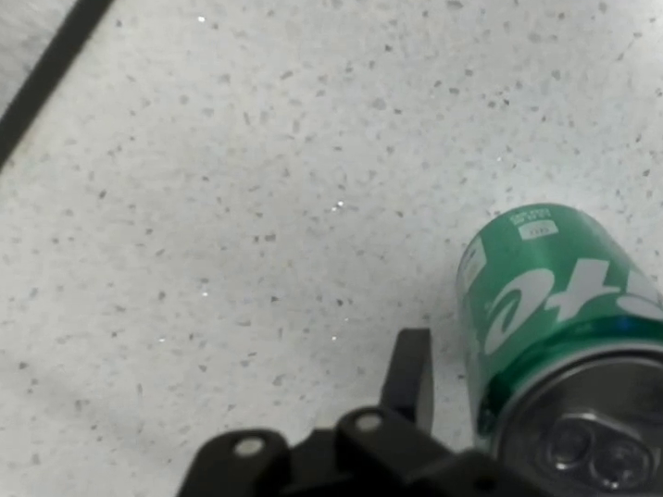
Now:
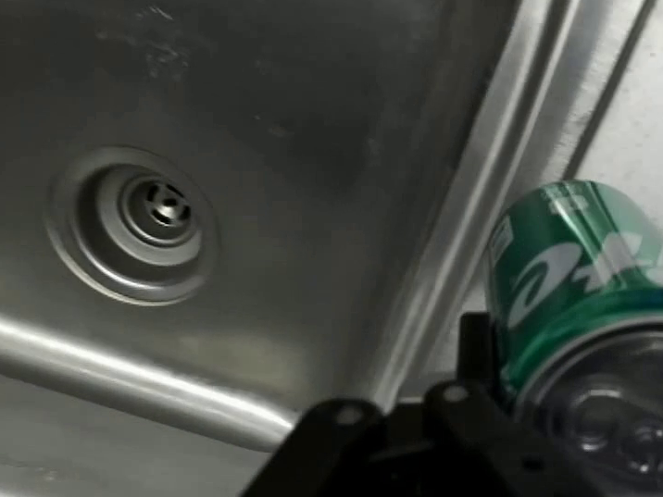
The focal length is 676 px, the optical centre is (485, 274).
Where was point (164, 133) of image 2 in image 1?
out of view
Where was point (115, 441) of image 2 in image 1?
out of view
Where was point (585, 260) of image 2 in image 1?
moved
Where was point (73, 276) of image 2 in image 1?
out of view
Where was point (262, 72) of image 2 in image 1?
out of view
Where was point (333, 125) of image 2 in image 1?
out of view
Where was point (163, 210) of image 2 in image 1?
out of view
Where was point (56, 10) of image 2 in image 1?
out of view
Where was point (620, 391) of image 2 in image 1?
moved
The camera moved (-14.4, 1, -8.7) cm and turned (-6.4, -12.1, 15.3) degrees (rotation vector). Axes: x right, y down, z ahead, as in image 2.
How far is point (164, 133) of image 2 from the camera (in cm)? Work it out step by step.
Match in image 1: out of view, so can't triangulate
Depth: about 31.0 cm
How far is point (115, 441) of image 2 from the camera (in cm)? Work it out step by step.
Match in image 1: out of view, so can't triangulate
Depth: about 38.9 cm
